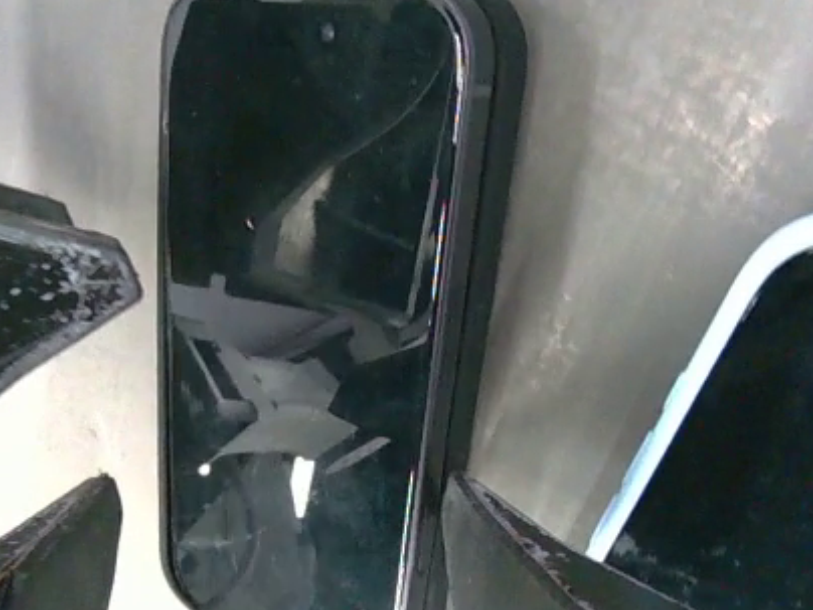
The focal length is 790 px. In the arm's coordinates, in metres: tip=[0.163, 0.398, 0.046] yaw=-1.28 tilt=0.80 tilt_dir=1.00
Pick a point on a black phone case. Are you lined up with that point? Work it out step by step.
Black phone case: at (483, 17)
Where the gripper would land if lowered vertically: (327, 466)
Error right in the picture ~ 0.026 m
Error up in the picture ~ 0.083 m
Picture right, in the arm's axes = (cos(yaw), sin(yaw)) = (cos(-1.28), sin(-1.28)) = (0.287, -0.958)
Picture up, in the arm's axes = (-sin(yaw), cos(yaw)) = (0.958, 0.287)
Move = error right * picture right + error up * picture up = 0.026 * (0.287, -0.958) + 0.083 * (0.958, 0.287) = (0.087, -0.001) m
Target = tip + move = (0.163, 0.398) + (0.087, -0.001) = (0.250, 0.397) m
Length of the move = sqrt(0.087**2 + (-0.001)**2) = 0.087 m
Lined up (within 0.02 m)? 0.087 >= 0.02, so no
